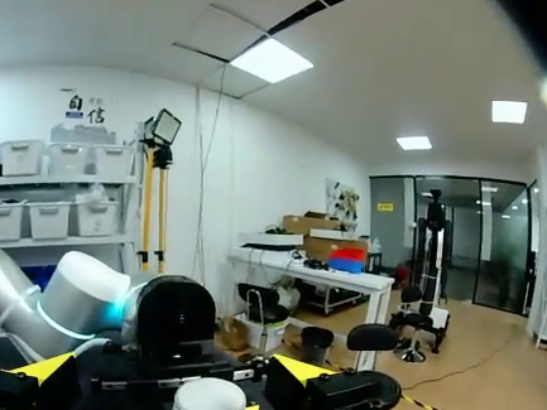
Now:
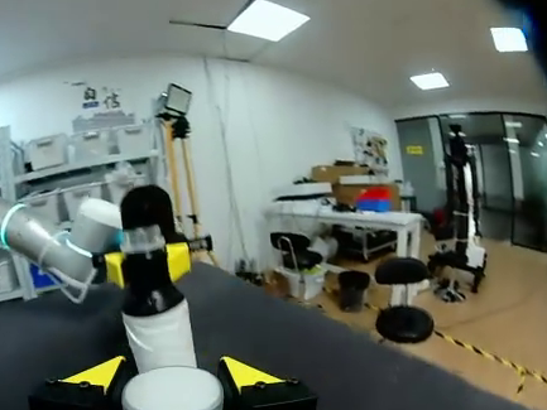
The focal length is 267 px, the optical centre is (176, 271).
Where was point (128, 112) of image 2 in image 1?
[110, 131]
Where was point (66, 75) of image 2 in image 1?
[55, 77]
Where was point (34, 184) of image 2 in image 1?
[1, 190]
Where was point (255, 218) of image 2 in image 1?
[219, 262]
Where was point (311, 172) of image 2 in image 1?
[282, 221]
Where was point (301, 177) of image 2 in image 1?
[274, 226]
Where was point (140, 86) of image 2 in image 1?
[127, 104]
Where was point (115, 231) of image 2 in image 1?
[102, 305]
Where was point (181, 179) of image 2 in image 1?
[154, 212]
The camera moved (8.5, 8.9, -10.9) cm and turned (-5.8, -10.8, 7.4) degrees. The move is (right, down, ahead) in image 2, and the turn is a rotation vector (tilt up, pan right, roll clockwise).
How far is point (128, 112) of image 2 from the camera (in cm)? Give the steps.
Same point in image 1: (110, 131)
Lens distortion: too large to triangulate
Depth by eye ~ 206.6 cm
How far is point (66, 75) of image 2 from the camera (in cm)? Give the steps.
Same point in image 1: (55, 77)
Lens distortion: too large to triangulate
Depth by eye ~ 180.7 cm
